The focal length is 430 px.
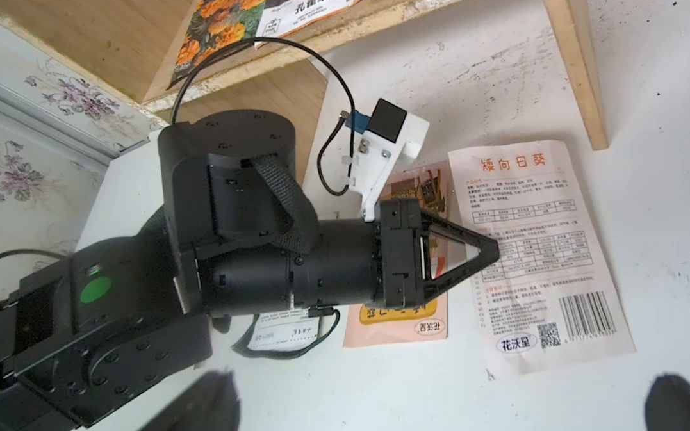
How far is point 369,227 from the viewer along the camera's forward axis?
30.6cm

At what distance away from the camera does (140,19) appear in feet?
1.464

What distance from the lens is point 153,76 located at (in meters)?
0.453

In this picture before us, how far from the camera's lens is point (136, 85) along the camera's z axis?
44.0cm

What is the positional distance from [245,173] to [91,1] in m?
0.278

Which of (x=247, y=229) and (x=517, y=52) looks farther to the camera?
(x=517, y=52)

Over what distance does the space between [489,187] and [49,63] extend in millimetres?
807

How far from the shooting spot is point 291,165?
26.4 centimetres

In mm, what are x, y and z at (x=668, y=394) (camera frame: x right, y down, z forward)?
(67, 35, 83)

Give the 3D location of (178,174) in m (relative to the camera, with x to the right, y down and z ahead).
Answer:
(-0.083, -0.022, 0.245)

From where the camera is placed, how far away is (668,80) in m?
0.340

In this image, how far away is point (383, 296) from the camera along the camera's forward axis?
295 mm

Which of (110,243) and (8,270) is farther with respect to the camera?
(8,270)

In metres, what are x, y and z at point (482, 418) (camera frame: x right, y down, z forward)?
(0.112, 0.150, 0.352)

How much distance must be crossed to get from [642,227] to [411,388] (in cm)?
23.7

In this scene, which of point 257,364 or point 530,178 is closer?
point 530,178

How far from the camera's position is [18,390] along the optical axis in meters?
0.259

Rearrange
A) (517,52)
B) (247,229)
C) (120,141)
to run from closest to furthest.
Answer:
(247,229), (517,52), (120,141)

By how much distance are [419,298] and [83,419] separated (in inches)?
7.64

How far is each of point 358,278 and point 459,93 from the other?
29.3 cm

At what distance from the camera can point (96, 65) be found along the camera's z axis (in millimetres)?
414

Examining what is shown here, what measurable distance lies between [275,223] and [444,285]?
12.6 cm

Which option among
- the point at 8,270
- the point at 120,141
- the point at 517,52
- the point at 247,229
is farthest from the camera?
the point at 120,141
